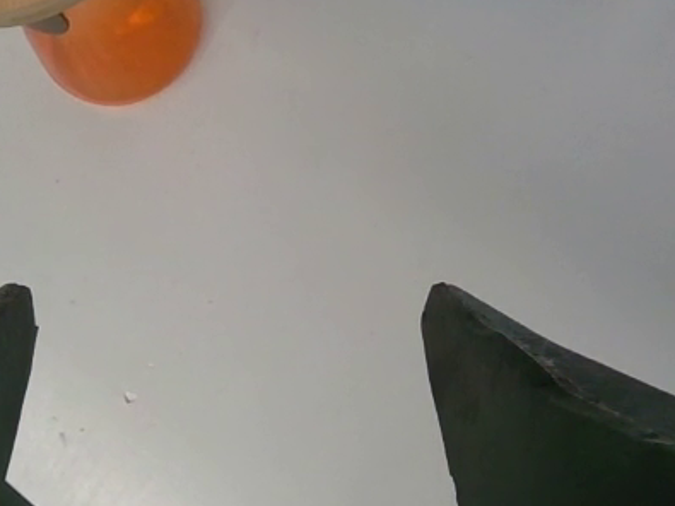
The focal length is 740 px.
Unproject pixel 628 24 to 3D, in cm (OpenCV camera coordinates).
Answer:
(13.9, -11.1, 37.2)

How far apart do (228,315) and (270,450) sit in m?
0.07

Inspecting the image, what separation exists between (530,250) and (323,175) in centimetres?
10.4

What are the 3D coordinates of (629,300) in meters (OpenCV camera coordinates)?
(0.131, 0.021, 0.357)

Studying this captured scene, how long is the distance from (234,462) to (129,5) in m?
0.22

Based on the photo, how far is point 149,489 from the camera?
13.88 inches

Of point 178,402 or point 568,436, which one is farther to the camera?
point 178,402

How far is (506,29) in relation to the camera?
374 mm

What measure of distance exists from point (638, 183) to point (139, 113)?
24.6 centimetres

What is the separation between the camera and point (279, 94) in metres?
0.37

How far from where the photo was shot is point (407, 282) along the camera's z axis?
0.36 meters

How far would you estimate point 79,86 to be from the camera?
36.2 centimetres

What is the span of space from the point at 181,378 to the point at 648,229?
0.23 meters

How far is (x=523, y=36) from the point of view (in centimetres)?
37.3

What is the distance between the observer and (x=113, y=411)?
357 millimetres

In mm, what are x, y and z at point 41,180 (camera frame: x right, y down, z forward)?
(-156, -38, 371)

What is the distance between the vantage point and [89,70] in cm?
34.7

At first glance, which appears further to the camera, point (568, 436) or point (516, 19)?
point (516, 19)

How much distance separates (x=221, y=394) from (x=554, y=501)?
0.908ft

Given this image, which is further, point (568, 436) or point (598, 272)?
point (598, 272)

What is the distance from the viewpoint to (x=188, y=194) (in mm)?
368
